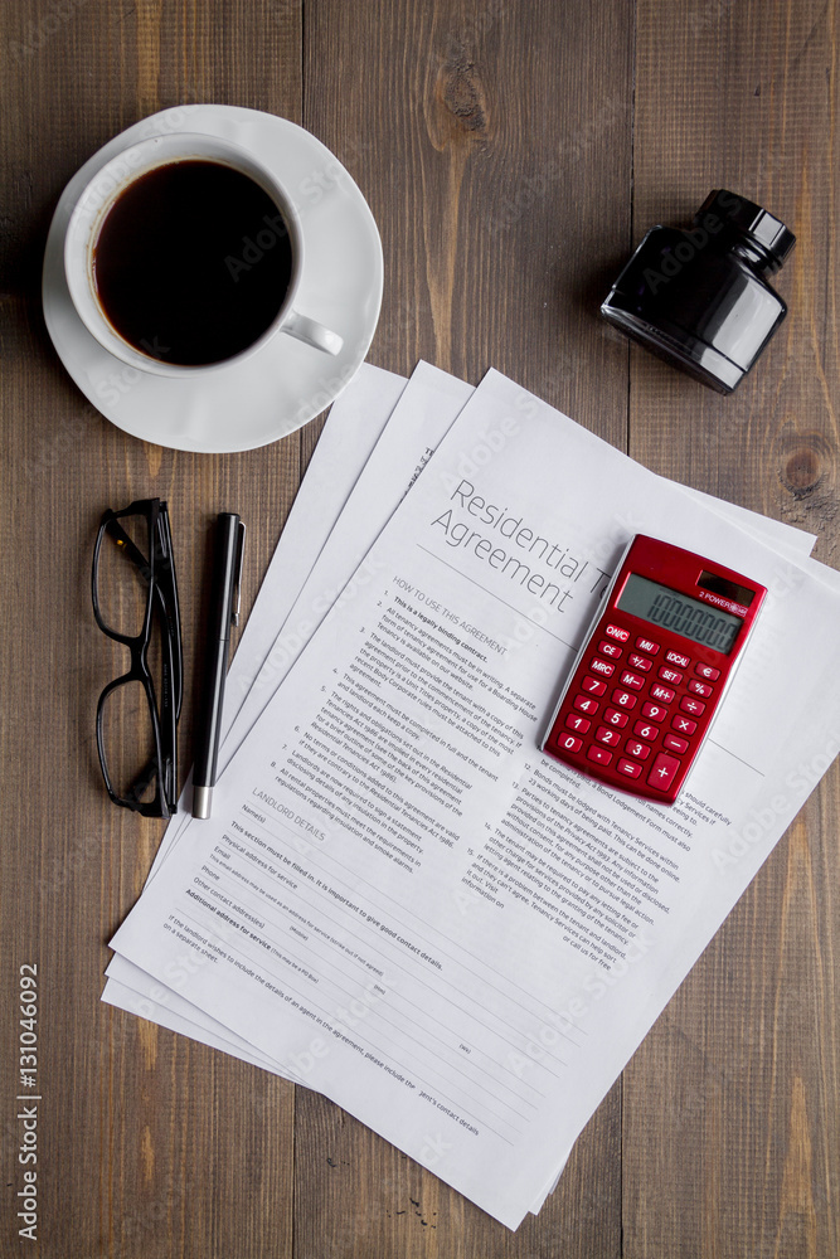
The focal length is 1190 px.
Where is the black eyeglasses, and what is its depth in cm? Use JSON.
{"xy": [153, 657], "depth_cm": 51.8}
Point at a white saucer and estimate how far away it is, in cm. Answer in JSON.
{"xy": [282, 359], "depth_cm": 48.0}
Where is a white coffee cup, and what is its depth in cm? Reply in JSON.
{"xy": [107, 198], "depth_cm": 45.4}
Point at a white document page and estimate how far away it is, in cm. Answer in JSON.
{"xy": [330, 578], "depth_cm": 52.0}
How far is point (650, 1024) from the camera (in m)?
0.513
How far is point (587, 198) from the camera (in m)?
0.511
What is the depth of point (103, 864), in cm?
51.9
